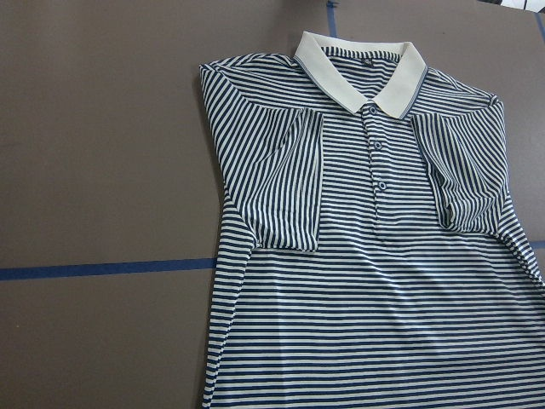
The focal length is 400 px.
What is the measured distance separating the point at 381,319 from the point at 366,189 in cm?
14.3

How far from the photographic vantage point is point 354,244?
422 mm

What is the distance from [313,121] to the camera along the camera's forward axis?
45.8 cm

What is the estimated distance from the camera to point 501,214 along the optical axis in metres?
0.491

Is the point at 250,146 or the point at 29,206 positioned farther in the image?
the point at 250,146

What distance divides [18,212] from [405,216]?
1.289 ft

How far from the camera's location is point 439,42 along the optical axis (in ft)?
1.903

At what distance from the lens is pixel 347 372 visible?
38.5cm

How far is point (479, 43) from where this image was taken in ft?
1.984

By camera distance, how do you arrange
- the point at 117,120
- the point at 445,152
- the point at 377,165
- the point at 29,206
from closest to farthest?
the point at 29,206 → the point at 117,120 → the point at 377,165 → the point at 445,152

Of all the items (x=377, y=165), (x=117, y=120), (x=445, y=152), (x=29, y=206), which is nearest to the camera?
(x=29, y=206)

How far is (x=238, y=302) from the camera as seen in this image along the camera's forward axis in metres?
0.375

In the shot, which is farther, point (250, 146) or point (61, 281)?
point (250, 146)

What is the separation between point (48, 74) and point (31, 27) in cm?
5.8

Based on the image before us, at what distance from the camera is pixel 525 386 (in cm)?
43.7

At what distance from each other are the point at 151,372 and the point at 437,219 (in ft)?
1.153

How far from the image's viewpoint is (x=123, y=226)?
0.370m

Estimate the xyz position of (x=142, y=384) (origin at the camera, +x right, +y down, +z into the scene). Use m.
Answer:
(-0.110, 0.150, 0.333)

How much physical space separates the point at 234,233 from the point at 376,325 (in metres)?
0.175

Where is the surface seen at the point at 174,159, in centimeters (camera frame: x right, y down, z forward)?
(-10.0, -4.8, 40.5)

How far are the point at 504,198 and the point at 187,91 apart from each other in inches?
16.03

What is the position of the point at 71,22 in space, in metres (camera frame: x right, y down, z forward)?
(-0.214, -0.196, 0.419)
